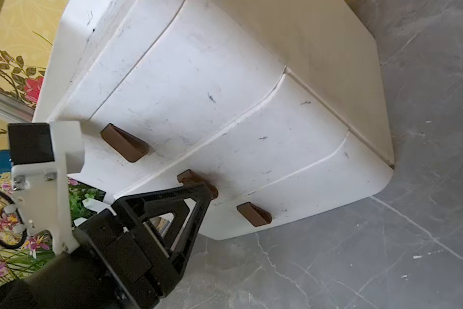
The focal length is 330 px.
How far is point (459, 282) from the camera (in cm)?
23.3
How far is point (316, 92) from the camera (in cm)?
23.5
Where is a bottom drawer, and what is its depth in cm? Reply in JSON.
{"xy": [352, 174], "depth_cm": 28.6}
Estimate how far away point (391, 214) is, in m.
0.288
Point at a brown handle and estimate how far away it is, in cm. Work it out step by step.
Position in the image: (123, 141)
Endpoints: (106, 126), (142, 156)
Size in pixels = √((142 - 106)² + (156 - 126)²) = 47 px
Actual size ≈ 3.5 cm
Distance = focal length · actual size / size in pixels = 330 · 3.5 / 47 = 24.6 cm
